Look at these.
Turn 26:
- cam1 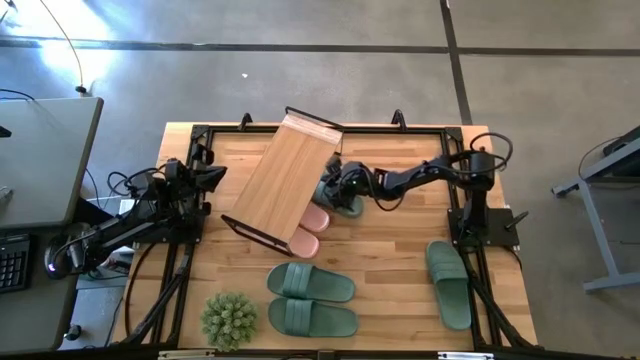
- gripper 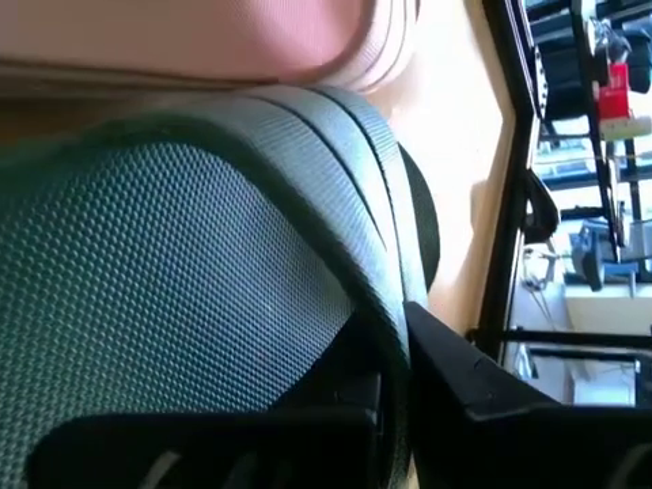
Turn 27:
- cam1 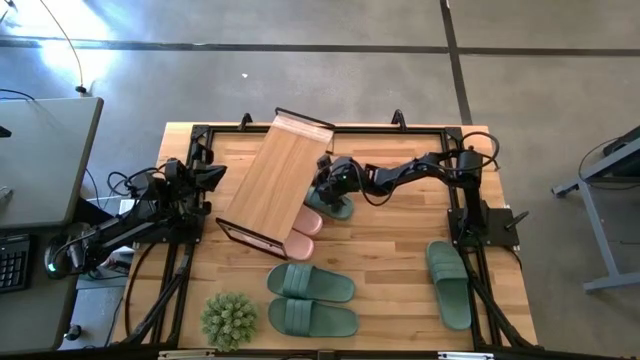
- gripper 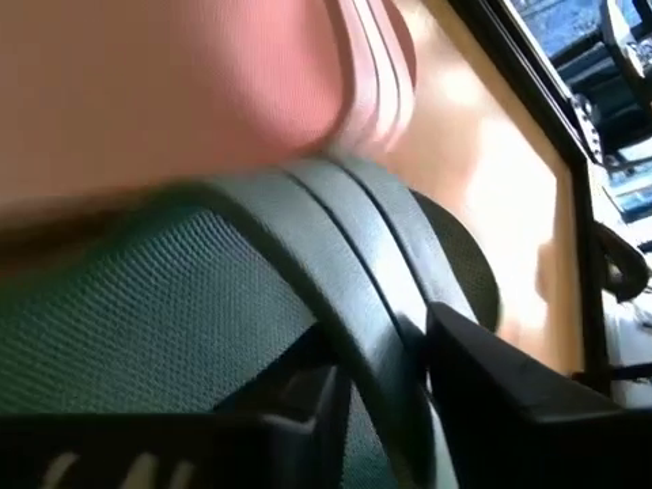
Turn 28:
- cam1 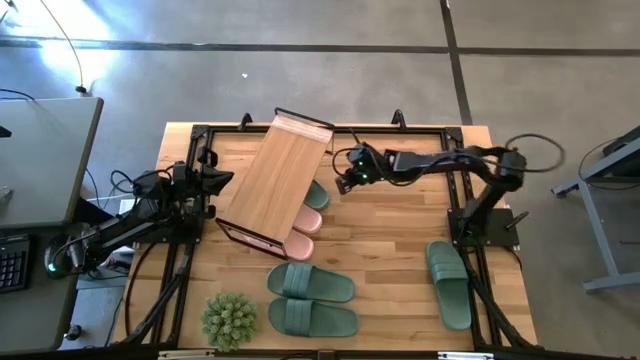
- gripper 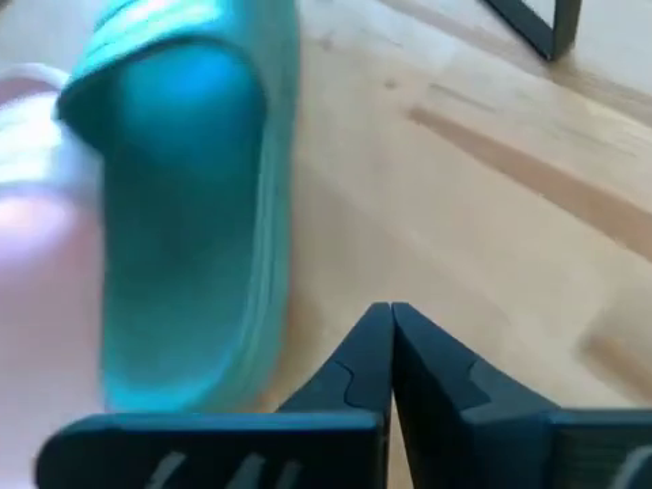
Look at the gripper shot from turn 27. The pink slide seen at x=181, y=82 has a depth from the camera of 6.1 in.
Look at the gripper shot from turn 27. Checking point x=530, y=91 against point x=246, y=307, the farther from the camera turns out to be point x=530, y=91.
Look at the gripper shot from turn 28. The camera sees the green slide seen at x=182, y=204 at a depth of 8.6 in.
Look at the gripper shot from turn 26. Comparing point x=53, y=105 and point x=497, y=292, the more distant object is point x=497, y=292.
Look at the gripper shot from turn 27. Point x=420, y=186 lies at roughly 9.8 in from the camera.
